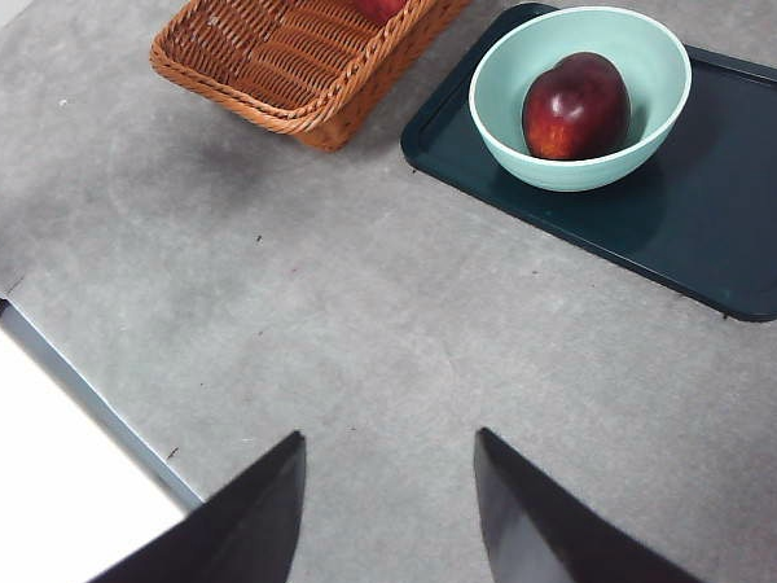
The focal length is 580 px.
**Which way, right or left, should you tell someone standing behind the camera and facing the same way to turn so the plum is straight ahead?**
Right

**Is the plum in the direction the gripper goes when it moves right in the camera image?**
Yes

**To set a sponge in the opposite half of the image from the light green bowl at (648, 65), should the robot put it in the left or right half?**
Left

